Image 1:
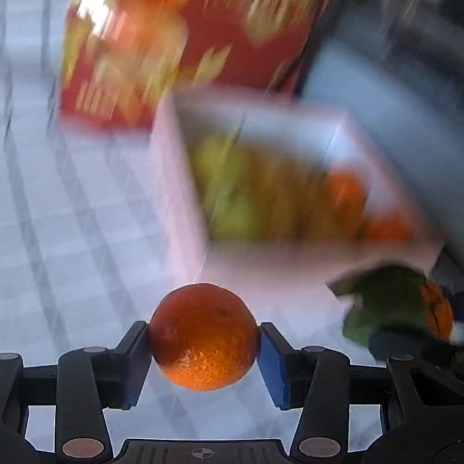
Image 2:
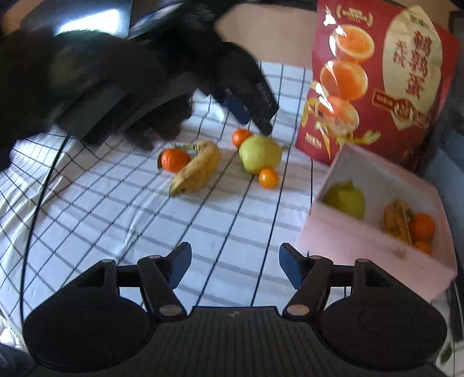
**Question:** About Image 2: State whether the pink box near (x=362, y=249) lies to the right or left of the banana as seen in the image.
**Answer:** Right.

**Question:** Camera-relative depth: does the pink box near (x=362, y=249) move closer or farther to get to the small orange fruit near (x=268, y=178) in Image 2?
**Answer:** Farther.

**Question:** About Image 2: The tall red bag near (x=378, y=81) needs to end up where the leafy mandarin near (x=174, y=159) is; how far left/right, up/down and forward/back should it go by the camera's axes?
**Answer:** Left by 31.6 cm, down by 12.7 cm, forward by 6.2 cm.

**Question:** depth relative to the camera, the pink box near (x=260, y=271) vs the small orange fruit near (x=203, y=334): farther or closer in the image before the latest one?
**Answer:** Farther.

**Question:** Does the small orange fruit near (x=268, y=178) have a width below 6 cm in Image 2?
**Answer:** Yep.

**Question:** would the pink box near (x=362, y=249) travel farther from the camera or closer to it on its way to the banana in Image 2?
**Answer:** Farther.

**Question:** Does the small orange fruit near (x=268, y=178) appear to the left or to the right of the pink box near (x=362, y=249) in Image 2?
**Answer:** Left.

